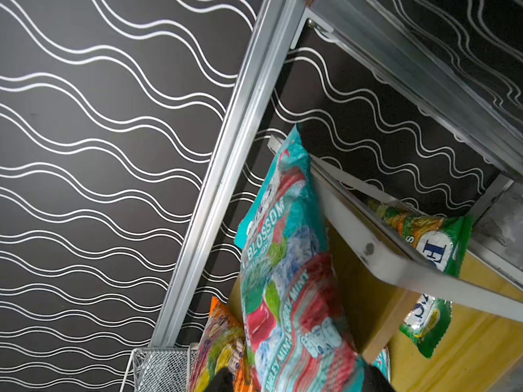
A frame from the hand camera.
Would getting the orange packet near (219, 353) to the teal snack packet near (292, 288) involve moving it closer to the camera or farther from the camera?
Closer
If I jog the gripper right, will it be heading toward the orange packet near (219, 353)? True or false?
False
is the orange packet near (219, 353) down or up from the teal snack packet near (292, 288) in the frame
Down
